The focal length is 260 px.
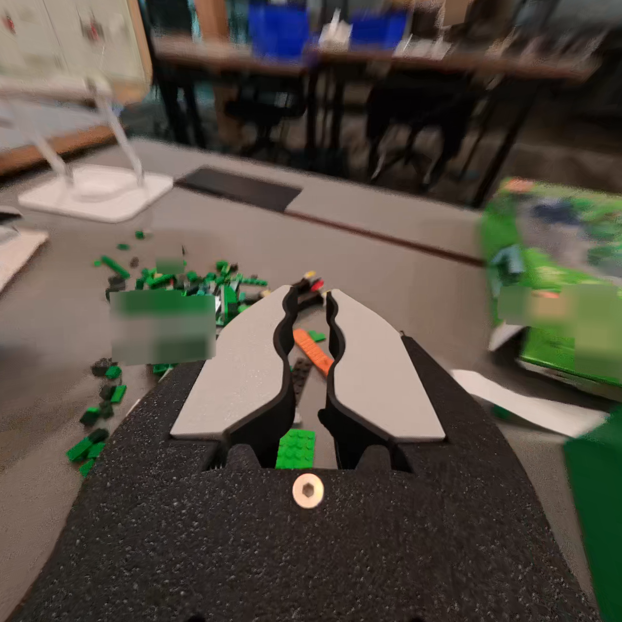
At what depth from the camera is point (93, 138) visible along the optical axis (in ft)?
2.018

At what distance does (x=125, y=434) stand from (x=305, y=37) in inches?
77.18

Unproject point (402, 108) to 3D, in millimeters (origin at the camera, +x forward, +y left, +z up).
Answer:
(1373, -482, 1066)

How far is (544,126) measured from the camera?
9.107 feet

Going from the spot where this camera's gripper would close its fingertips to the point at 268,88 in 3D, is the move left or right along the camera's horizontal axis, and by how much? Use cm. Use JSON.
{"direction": "left", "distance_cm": 24.2}

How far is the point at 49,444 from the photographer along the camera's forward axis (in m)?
0.219

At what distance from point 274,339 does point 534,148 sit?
4062mm

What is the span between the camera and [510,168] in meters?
2.472

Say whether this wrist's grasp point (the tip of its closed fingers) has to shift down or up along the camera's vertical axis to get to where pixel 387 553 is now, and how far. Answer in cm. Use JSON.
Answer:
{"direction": "down", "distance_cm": 4.9}

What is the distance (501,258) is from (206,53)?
2.067 metres

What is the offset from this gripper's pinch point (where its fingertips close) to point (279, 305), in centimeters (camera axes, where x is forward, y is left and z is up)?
(-3.3, 1.4, -0.7)

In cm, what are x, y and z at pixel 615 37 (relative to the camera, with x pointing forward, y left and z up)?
(220.7, -257.1, 231.4)

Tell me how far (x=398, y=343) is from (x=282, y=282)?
27.7 cm

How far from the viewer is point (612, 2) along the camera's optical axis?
2093mm

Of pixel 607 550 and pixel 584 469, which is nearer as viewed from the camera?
pixel 607 550

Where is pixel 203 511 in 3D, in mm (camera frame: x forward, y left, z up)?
(47, 19, -36)

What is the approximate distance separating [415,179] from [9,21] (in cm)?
240.0

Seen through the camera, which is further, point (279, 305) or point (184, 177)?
point (184, 177)

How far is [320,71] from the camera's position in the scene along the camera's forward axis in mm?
1477

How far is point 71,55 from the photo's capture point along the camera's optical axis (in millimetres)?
350

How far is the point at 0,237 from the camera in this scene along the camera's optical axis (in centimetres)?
21.7

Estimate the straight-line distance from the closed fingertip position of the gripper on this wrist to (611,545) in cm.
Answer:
25.3

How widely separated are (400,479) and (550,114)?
4148 millimetres

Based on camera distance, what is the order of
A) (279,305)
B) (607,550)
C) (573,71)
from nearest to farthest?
(279,305) → (607,550) → (573,71)

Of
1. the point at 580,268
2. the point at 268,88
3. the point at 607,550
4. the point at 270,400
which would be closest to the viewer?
the point at 270,400

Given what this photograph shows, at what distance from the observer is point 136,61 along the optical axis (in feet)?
1.173

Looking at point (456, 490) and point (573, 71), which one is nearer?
point (456, 490)
